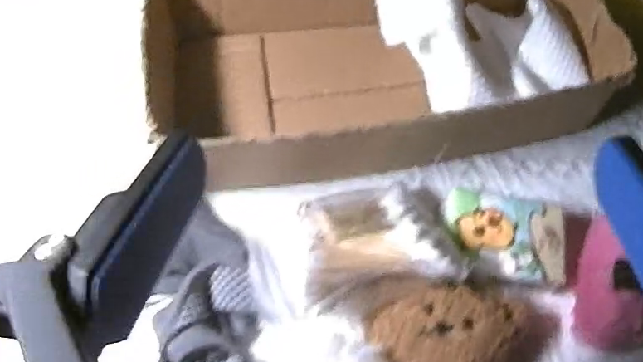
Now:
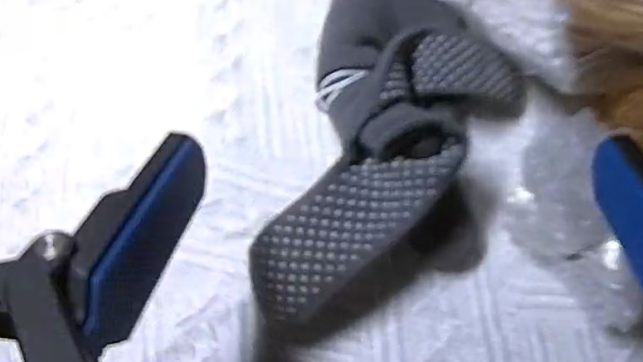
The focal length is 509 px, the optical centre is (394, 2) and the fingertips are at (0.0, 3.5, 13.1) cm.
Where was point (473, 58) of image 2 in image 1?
[252, 285]
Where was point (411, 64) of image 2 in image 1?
[207, 289]
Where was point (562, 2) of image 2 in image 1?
[315, 249]
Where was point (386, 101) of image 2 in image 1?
[179, 327]
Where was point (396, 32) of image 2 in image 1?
[194, 265]
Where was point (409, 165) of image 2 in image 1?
out of view
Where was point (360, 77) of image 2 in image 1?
[167, 304]
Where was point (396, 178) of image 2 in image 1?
out of view
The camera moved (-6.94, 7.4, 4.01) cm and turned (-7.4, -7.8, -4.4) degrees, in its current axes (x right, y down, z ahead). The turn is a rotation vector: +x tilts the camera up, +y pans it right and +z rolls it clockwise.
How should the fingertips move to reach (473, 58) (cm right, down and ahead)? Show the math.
Same point in image 1: (252, 285)
Lens distortion: too large to triangulate
Depth: about 17.0 cm
Right of the camera = (x - centre x) * depth / focal length = (473 - 394) * 17.0 / 509 = 2.6 cm
Down from the camera = (y - centre y) * depth / focal length = (58 - 2) * 17.0 / 509 = 1.9 cm
From the fingertips = (right, down, depth) - fingertips = (2.6, 1.9, 17.0) - (0.0, 3.5, 13.1) = (2.6, -1.6, 3.9) cm
Between the fingers? no
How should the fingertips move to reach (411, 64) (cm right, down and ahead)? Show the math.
Same point in image 1: (207, 289)
Lens distortion: too large to triangulate
Depth: about 17.1 cm
Right of the camera = (x - centre x) * depth / focal length = (411 - 394) * 17.1 / 509 = 0.6 cm
Down from the camera = (y - centre y) * depth / focal length = (64 - 2) * 17.1 / 509 = 2.1 cm
From the fingertips = (right, down, depth) - fingertips = (0.6, 2.1, 17.1) - (0.0, 3.5, 13.1) = (0.6, -1.4, 4.0) cm
Between the fingers? no
